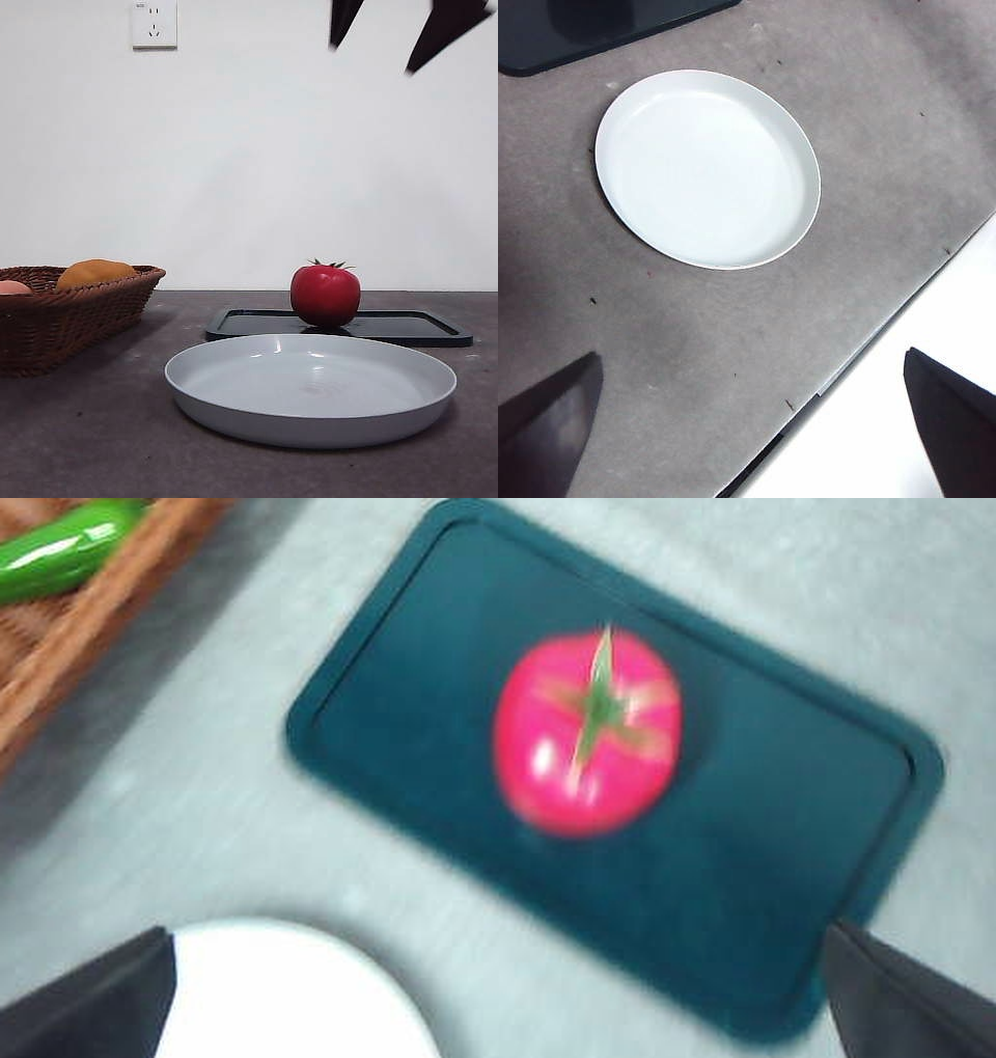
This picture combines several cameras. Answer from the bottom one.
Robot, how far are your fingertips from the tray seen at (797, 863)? 28.5 cm.
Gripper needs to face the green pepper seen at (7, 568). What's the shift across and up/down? 21.7 cm to the left; 0.3 cm up.
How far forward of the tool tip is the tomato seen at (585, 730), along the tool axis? 20.6 cm.
